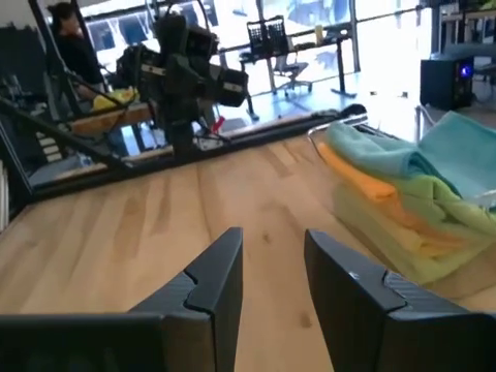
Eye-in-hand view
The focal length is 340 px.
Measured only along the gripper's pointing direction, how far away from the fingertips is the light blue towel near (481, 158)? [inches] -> Approximately 9.5 inches.
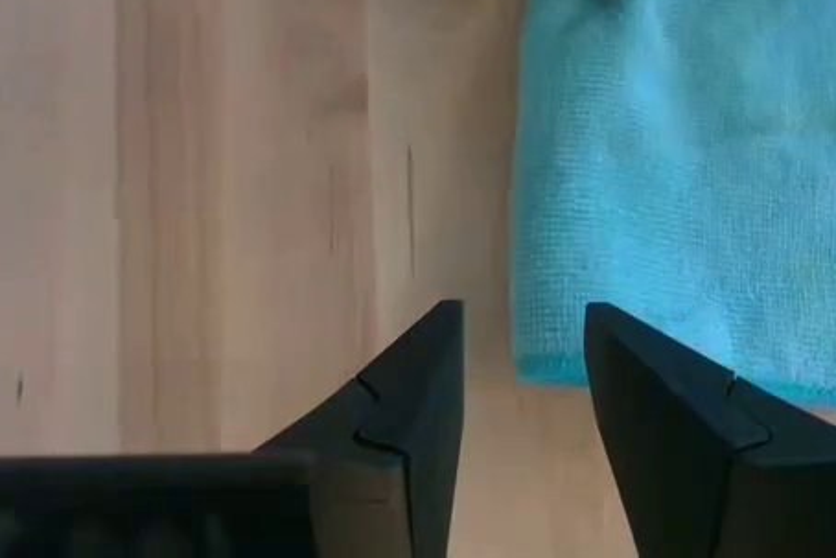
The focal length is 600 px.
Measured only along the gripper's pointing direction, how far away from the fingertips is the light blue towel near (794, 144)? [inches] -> Approximately 3.0 inches.
